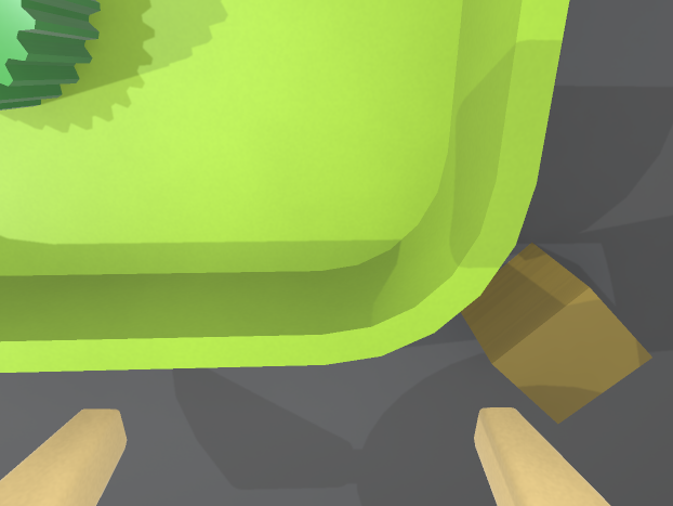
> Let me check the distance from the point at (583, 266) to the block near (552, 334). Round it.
About 3 centimetres
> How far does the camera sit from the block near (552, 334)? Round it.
About 8 centimetres
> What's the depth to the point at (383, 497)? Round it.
About 13 centimetres
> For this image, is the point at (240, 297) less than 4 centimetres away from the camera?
No
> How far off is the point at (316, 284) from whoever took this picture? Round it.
About 9 centimetres
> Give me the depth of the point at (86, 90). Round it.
About 8 centimetres
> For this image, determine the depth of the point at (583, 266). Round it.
About 10 centimetres
